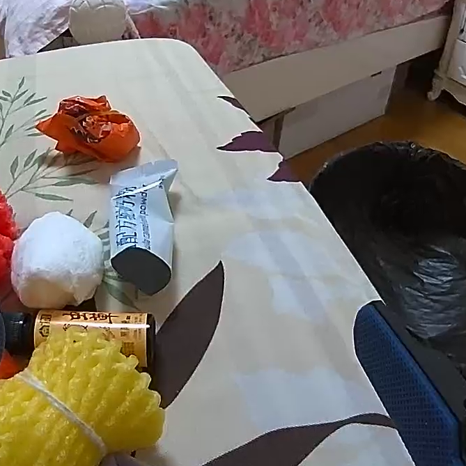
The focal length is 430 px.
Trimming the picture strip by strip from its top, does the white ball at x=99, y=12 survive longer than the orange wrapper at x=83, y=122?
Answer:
no
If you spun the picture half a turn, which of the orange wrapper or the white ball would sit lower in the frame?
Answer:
the white ball
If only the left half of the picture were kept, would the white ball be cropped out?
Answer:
no
